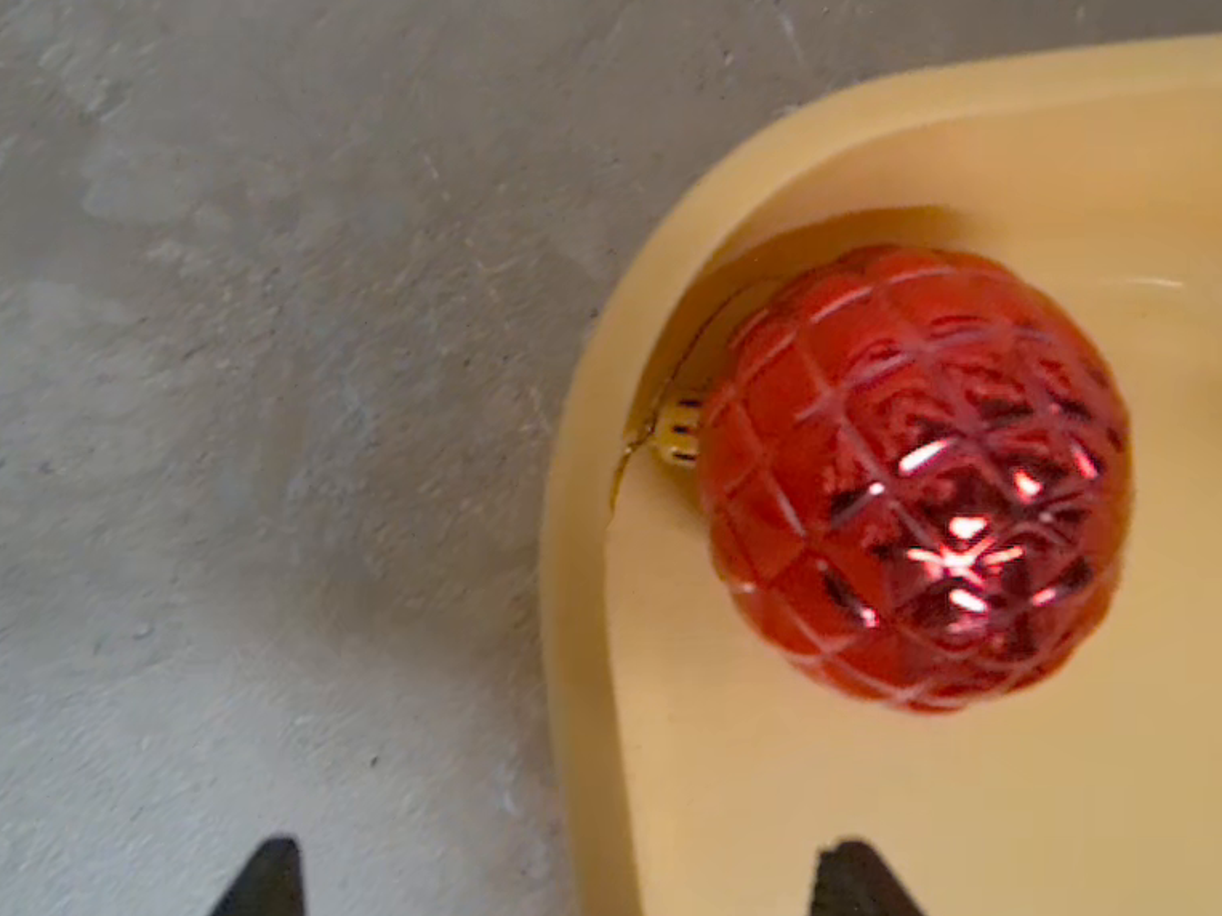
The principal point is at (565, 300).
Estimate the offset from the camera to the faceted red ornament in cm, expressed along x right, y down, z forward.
(4.0, 1.2, 12.4)
